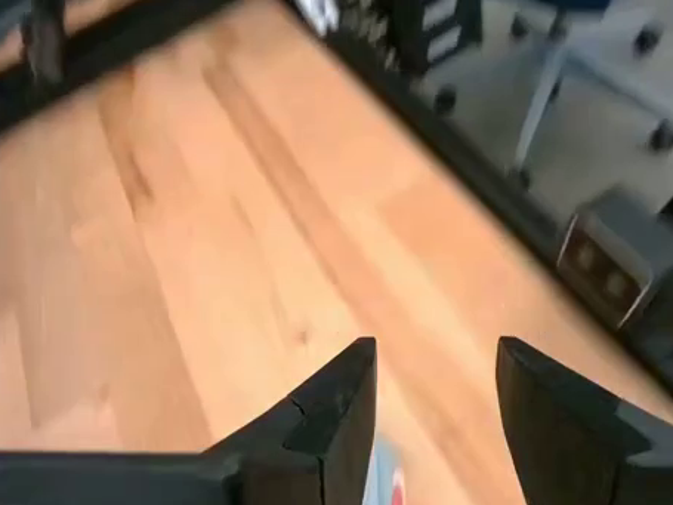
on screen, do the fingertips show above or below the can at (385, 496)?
The fingertips appear above the can at (385, 496) in the picture.
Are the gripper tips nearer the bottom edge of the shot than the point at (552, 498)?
No.
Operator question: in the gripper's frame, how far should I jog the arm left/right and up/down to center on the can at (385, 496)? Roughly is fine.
It's 1 inch to the left and 4 inches down in the gripper's frame.
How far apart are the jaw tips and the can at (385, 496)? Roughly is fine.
5 inches, roughly.
